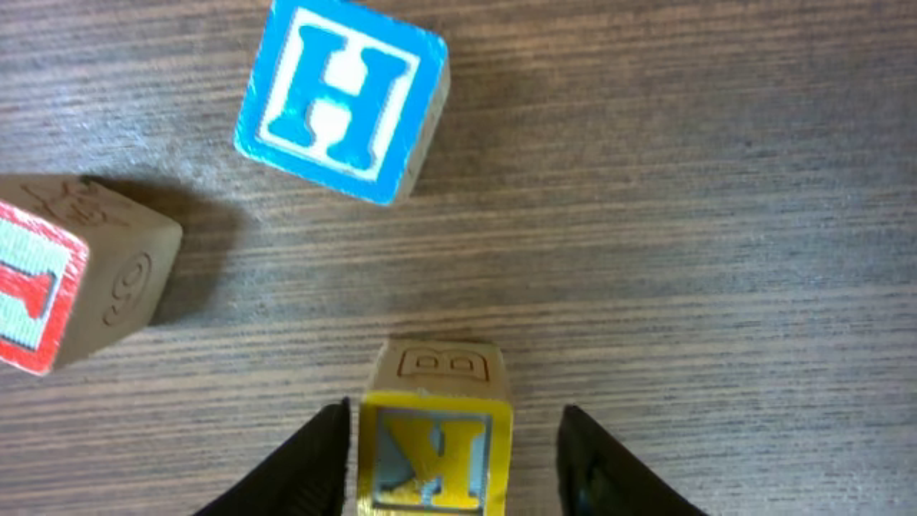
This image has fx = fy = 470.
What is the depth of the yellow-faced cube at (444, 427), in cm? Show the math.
True size ≈ 2.9 cm
Endpoints: (358, 427), (512, 427)
Apparent size = 512 - 358 = 154 px
Distance from the camera = focal length * true size / apparent size = 470 * 2.9 / 154 = 8.9 cm
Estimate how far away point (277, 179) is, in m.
0.115
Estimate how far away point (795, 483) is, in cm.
12.7
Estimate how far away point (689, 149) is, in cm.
11.3
